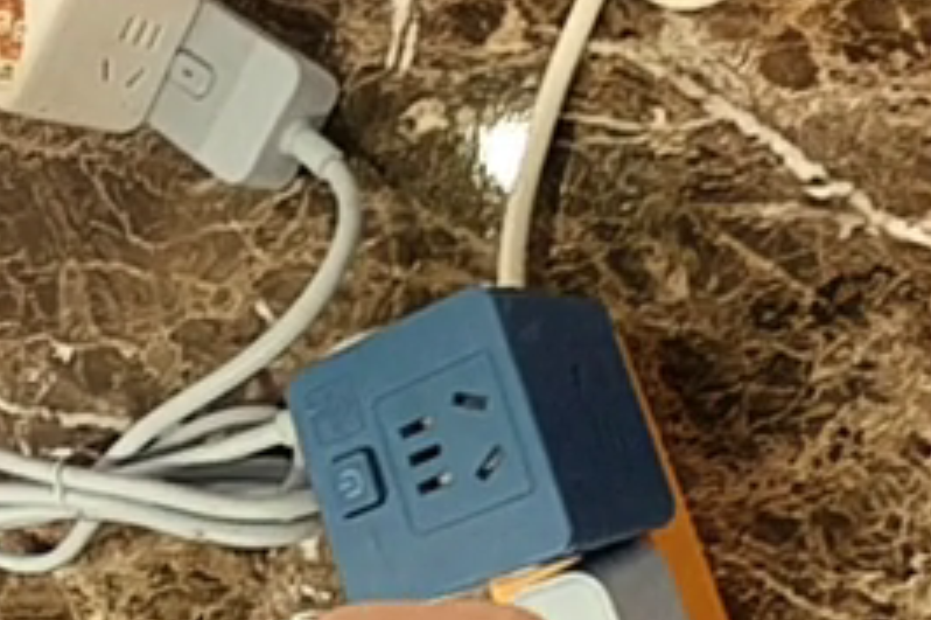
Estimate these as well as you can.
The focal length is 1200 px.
Query: Sliding the blue cube socket away from the white adapter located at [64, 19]? Push it right or left, as the camera sees it?
Result: right
Query: Gust hitting the white adapter on its outward-facing side: would it move left or right in the photo?
Result: right
